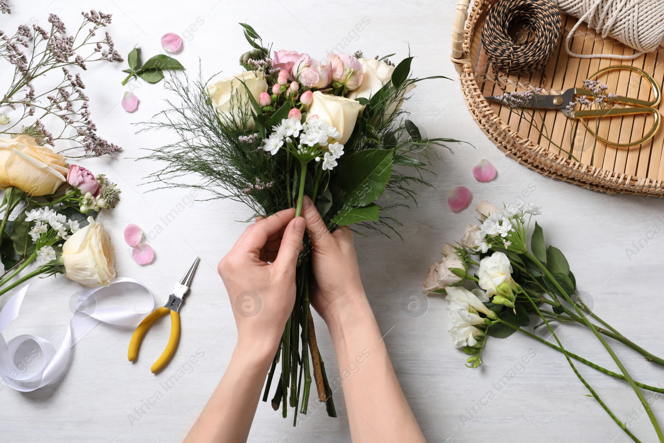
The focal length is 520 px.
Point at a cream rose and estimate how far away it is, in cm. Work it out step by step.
Position in the image: (89, 255)
Endpoints: (88, 217), (91, 285)
Size in pixels = √((91 - 88)² + (285 - 217)²) = 68 px
Real size ≈ 8.6 cm
Depth = focal length · real size / size in pixels = 520 · 8.6 / 68 = 65.8 cm
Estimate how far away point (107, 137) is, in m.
0.731
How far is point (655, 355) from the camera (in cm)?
67.2
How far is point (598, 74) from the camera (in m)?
0.692
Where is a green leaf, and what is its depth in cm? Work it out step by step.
Position in the image: (362, 177)
Endpoints: (335, 202), (390, 149)
Size in pixels = √((390 - 335)² + (202 - 149)²) = 76 px
Real size ≈ 7.9 cm
Depth = focal length · real size / size in pixels = 520 · 7.9 / 76 = 54.1 cm
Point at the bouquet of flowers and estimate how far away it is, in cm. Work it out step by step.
Position in the image: (297, 160)
Endpoints: (287, 50), (333, 416)
Size in pixels = √((333 - 287)² + (416 - 50)²) = 369 px
Real size ≈ 39.0 cm
Depth = focal length · real size / size in pixels = 520 · 39.0 / 369 = 55.0 cm
